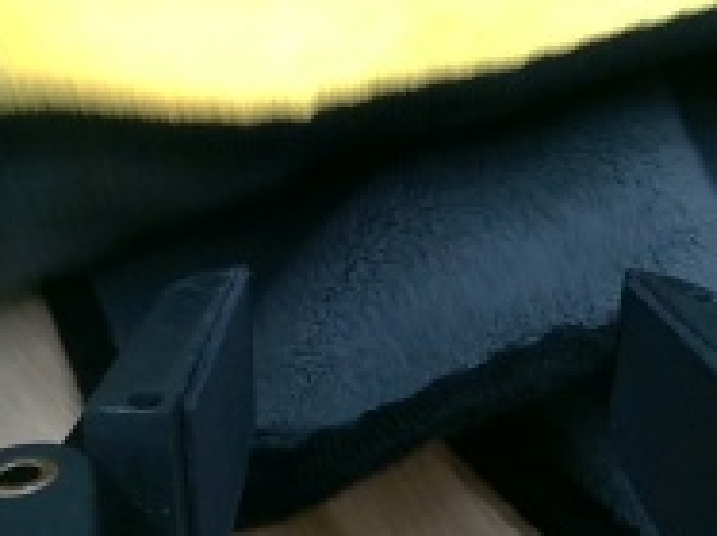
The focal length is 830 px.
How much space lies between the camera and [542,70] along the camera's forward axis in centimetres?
14.7

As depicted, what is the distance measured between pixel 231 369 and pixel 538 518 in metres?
0.08

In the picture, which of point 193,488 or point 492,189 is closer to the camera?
point 193,488

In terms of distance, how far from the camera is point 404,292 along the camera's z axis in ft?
0.48

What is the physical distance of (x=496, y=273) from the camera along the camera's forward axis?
0.460 feet

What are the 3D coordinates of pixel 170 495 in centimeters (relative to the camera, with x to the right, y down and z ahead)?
(-1.7, 2.0, 7.4)

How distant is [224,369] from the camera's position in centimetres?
9.0

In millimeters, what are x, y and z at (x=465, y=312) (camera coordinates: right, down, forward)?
(18, 7, 138)

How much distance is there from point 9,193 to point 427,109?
0.232 feet

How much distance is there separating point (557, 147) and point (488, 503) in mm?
69

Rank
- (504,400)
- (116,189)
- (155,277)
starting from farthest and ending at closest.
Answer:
(155,277), (116,189), (504,400)

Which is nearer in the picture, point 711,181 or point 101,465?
point 101,465

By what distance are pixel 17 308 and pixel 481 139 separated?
0.10m

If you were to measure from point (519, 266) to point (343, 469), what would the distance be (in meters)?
0.04

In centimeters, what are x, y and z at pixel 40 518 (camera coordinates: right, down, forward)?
(-2.5, 1.9, 6.4)

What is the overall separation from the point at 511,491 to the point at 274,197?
0.07m

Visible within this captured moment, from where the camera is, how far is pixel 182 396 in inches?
2.98

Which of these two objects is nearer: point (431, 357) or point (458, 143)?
point (431, 357)

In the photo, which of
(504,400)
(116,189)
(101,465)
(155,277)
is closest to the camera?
(101,465)

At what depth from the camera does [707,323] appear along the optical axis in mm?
89

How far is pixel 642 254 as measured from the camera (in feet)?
0.48

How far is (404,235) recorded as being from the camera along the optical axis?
154mm

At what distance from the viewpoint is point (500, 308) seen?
13.5 cm
